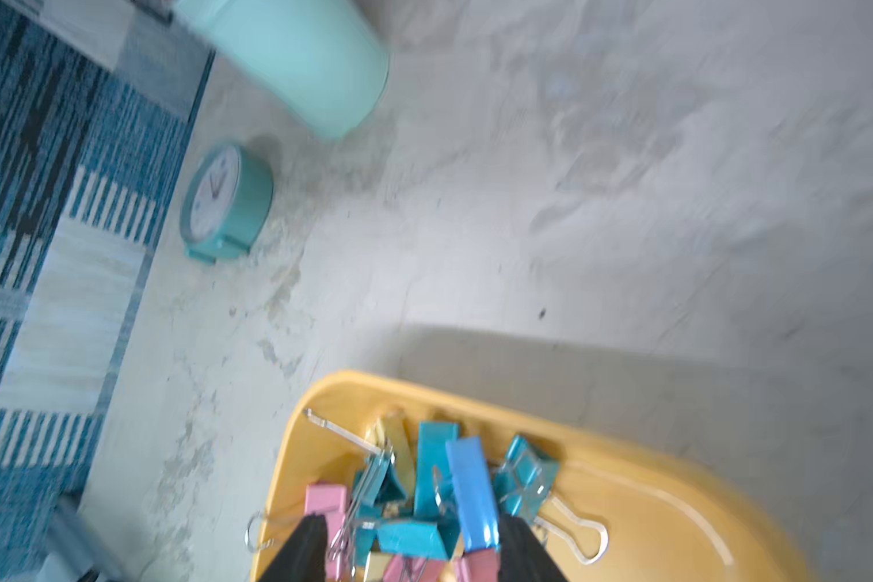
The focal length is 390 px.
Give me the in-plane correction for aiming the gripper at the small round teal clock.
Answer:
Left by 0.205 metres, then up by 0.011 metres
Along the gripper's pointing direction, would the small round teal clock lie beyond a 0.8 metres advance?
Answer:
No
